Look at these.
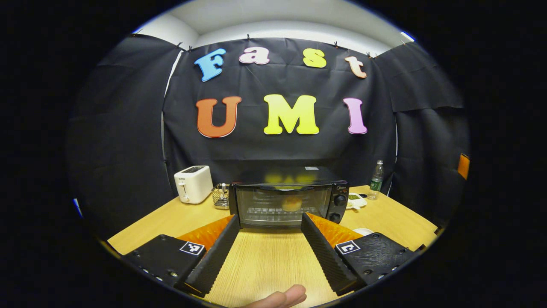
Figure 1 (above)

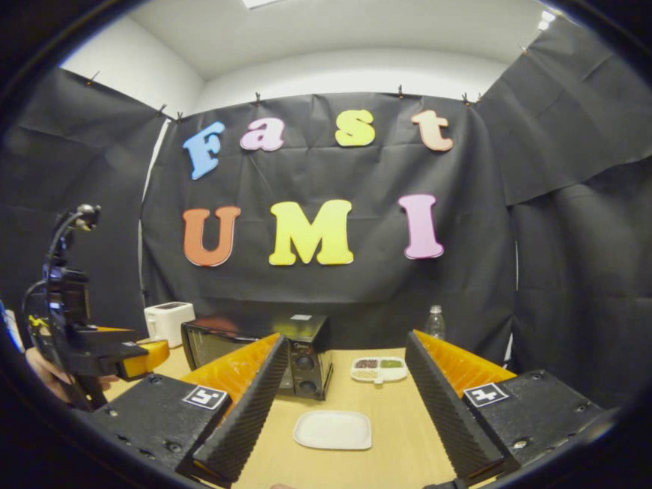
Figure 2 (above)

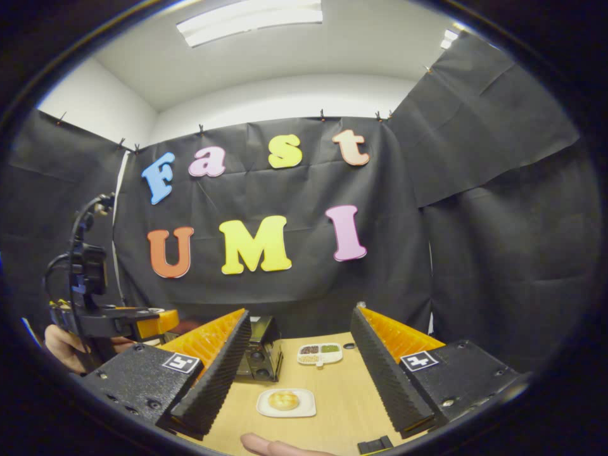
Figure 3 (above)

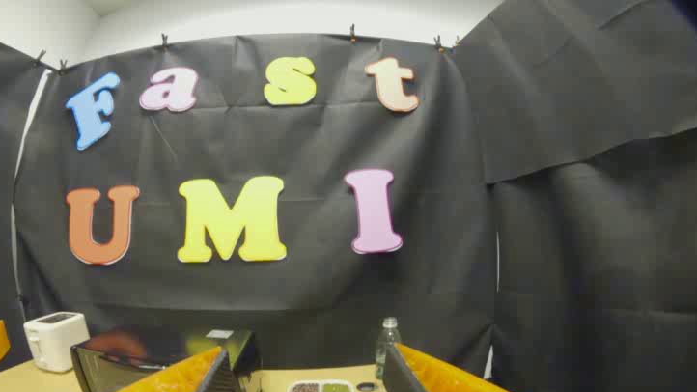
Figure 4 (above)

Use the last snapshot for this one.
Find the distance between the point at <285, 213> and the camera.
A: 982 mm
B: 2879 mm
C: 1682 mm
A
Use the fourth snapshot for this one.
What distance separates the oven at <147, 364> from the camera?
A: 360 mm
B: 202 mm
A
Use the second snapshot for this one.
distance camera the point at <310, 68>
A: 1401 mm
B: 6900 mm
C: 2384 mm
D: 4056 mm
A
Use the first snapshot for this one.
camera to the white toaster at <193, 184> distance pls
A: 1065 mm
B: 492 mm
B
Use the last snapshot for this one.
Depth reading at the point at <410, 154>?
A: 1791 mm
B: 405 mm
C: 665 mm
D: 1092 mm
D
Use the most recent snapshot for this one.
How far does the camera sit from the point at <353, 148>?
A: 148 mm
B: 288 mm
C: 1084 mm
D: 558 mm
C
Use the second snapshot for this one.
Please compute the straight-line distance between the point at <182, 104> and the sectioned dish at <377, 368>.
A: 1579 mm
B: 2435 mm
B
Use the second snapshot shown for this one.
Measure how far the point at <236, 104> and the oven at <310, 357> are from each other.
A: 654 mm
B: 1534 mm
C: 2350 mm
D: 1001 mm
B
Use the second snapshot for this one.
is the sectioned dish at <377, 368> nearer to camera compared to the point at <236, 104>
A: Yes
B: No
A
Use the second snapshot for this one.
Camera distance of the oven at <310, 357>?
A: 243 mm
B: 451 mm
B
